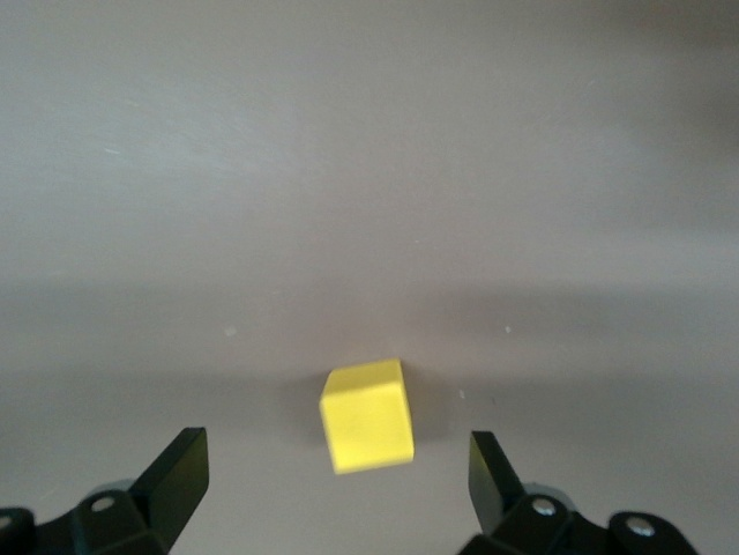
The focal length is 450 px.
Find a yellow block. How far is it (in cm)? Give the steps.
Pixel: (368, 414)
Opposite edges: (356, 366), (375, 467)
Size in the image = √((375 − 356)² + (467 − 366)²) = 103 px
True size ≈ 6.4 cm
Depth = focal length × true size ÷ size in the image = 450 × 6.4 ÷ 103 = 28.0 cm
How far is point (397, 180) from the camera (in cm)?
28.9
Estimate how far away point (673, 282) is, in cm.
29.1
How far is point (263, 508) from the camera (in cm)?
32.9
